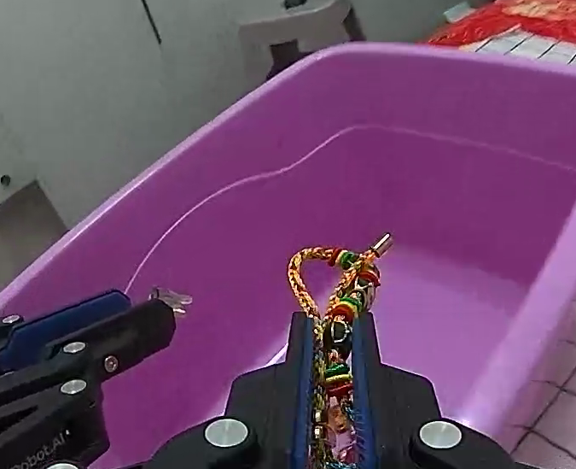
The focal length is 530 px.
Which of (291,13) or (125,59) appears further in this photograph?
(125,59)

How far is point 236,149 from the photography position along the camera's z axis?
0.357 meters

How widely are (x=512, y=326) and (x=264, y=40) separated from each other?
1.326 meters

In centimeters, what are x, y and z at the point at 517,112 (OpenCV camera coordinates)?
(14.6, -7.8, 30.6)

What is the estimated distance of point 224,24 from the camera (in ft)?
5.172

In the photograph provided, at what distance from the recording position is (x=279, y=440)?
0.078 meters

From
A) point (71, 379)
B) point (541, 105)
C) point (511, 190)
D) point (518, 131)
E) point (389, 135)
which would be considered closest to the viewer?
point (71, 379)

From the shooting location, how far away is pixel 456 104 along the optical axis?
33.8 cm

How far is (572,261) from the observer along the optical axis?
0.559 feet

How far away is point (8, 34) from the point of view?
1.233m

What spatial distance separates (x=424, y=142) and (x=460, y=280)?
0.120 meters

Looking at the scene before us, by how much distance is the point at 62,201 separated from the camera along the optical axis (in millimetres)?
1531

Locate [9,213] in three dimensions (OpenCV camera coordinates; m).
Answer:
(-1.145, -0.076, 1.937)

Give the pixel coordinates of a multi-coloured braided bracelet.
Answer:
[339, 354]

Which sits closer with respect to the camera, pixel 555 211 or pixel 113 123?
pixel 555 211

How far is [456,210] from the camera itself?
39.0cm

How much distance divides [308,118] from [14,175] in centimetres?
190.0

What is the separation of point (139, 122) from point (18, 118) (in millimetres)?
387
